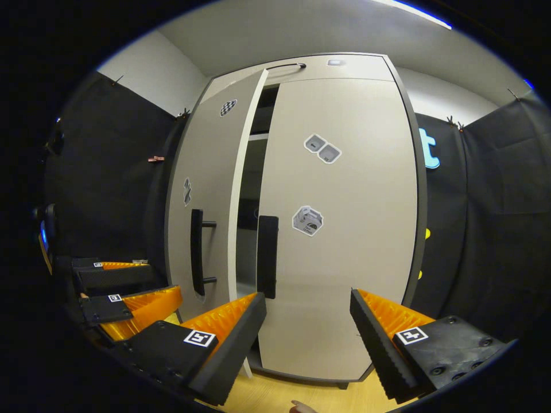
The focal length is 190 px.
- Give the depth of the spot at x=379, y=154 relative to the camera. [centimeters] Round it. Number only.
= 22
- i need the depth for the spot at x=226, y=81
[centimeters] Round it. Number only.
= 40
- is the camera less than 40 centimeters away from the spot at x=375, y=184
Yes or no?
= yes
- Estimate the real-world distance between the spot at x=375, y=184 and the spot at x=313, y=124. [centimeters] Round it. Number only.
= 14
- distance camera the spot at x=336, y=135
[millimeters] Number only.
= 242
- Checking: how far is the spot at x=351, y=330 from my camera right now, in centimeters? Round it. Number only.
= 21
